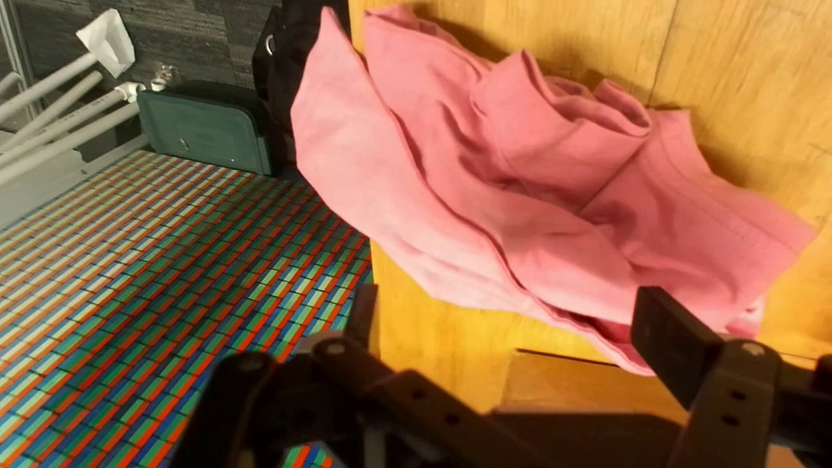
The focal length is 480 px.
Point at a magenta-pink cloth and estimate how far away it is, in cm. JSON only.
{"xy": [533, 190], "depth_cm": 20.2}
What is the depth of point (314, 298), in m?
0.968
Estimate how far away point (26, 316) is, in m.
0.932
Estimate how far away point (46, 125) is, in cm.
145.6
